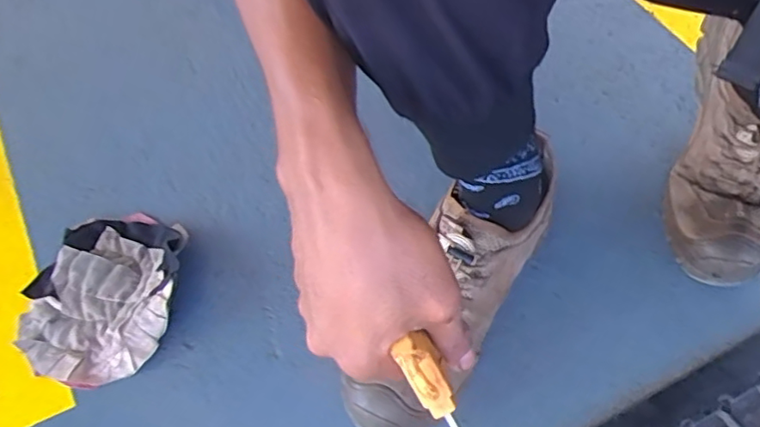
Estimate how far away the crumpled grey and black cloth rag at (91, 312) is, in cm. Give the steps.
Endpoints: (21, 290), (175, 290)
Real size: about 14.1 cm
Size in pixels = 175 - 21 = 154 px
Focal length: about 580 px
Depth = focal length * real size / size in pixels = 580 * 14.1 / 154 = 53.1 cm
